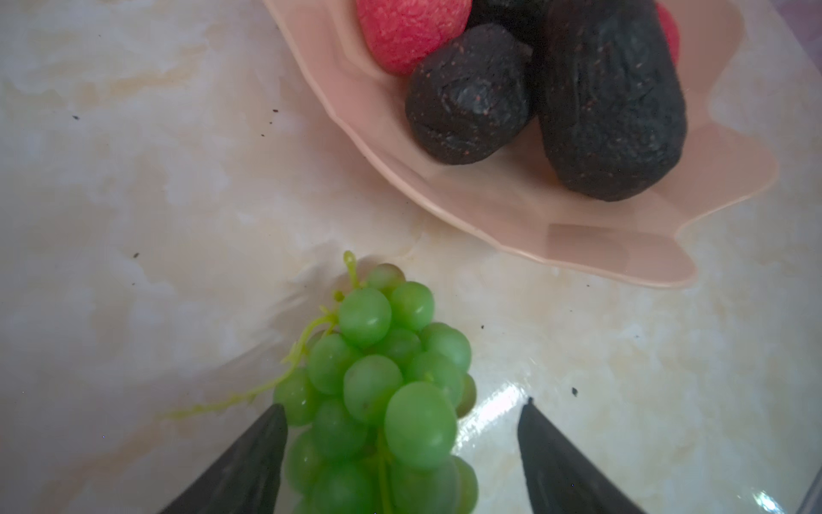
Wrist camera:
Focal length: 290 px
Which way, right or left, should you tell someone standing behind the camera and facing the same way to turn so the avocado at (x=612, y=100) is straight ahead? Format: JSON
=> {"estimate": "right"}
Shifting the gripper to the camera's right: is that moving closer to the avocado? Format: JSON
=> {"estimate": "yes"}
